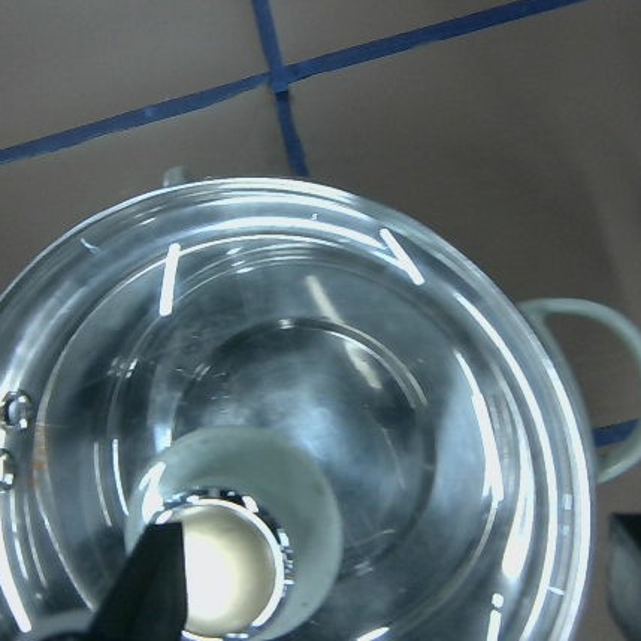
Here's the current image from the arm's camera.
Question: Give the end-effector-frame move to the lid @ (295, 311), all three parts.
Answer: 3.4 cm left, 2.4 cm up and 18.1 cm forward to get there.

